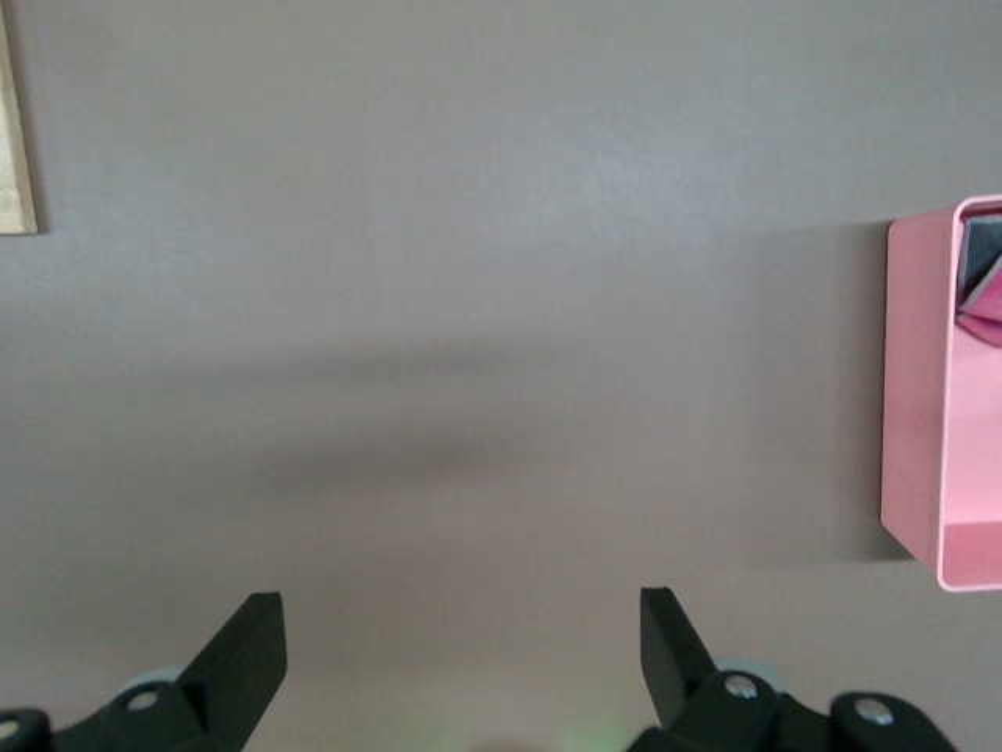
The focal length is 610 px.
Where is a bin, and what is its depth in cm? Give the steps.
Location: (915, 392)
Opposite edges: (940, 210), (940, 585)
Size in pixels = 585 - 210 = 375 px
Actual size ~ 31.1 cm
Distance from the camera = focal length * actual size / size in pixels = 610 * 31.1 / 375 = 50.6 cm
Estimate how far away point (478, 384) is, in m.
0.60
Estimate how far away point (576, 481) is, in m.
0.61
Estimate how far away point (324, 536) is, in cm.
63.4
